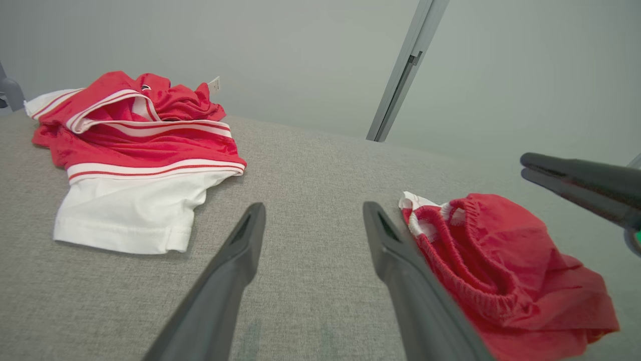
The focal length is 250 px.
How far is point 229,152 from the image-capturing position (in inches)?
11.22

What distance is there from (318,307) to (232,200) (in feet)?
0.407

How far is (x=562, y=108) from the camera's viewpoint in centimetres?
73.0

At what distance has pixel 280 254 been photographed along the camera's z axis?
0.652 feet

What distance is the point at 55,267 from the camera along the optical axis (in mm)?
153

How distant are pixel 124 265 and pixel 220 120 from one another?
276 mm

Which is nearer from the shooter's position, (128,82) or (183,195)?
(183,195)

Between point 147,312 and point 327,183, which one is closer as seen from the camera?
point 147,312

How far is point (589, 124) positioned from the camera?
768 mm

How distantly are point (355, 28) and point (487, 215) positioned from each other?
1.738ft

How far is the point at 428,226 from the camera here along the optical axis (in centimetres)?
22.4

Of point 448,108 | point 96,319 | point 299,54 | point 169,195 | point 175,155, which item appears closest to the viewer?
point 96,319

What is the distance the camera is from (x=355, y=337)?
0.547 feet

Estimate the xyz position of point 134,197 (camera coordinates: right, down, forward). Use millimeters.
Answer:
(-133, 3, 173)

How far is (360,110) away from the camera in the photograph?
27.37 inches

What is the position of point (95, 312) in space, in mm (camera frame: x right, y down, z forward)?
(-136, 72, 141)

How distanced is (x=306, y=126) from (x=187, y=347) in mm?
697

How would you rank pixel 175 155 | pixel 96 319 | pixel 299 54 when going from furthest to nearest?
pixel 299 54 > pixel 175 155 > pixel 96 319

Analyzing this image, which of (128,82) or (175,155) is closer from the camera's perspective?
(175,155)

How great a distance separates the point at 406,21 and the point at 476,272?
60.6 cm

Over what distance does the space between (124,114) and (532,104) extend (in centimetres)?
99.0

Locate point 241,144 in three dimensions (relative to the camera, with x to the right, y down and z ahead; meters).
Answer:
(-0.103, -0.063, 0.320)

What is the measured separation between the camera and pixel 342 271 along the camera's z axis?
0.201m
